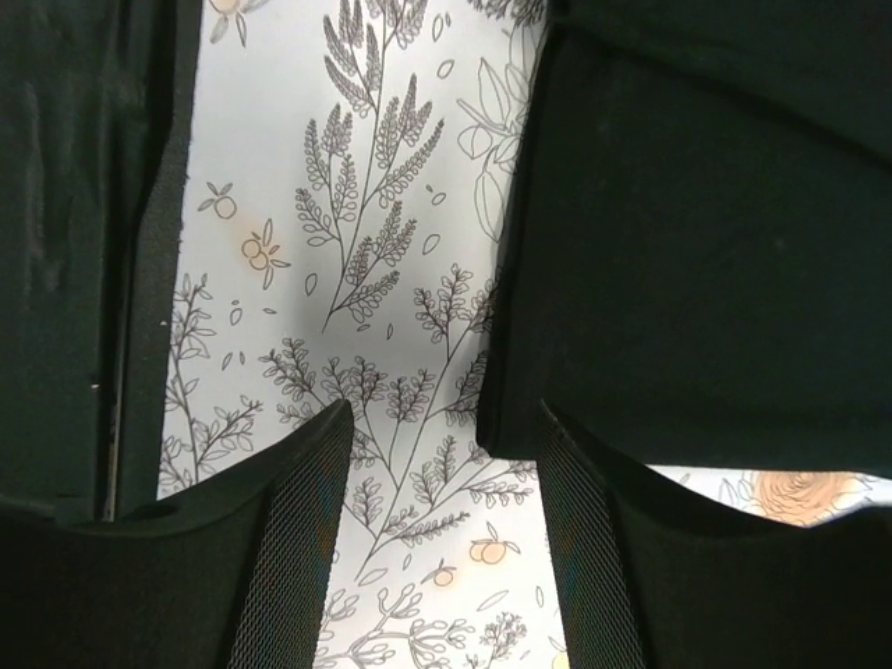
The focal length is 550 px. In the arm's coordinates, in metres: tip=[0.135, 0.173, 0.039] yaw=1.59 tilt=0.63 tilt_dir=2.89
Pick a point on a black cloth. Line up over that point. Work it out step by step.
Black cloth: pixel (698, 247)
Where the gripper would land: (426, 378)
Gap right in the picture ≈ 0.089 m
Gap up in the picture ≈ 0.041 m
Picture right, in the arm's axes = (cos(yaw), sin(yaw)) = (cos(1.59), sin(1.59)) = (-0.019, 1.000)
Picture up, in the arm's axes = (-sin(yaw), cos(yaw)) = (-1.000, -0.019)
Move = gap right * picture right + gap up * picture up = 0.089 * (-0.019, 1.000) + 0.041 * (-1.000, -0.019) = (-0.043, 0.088) m
Goal = tip + move = (0.135, 0.173) + (-0.043, 0.088) = (0.092, 0.261) m
Length of the move = sqrt((-0.043)^2 + 0.088^2) = 0.098 m
Lined up to begin with (within 0.02 m)? 0.098 >= 0.02, so no
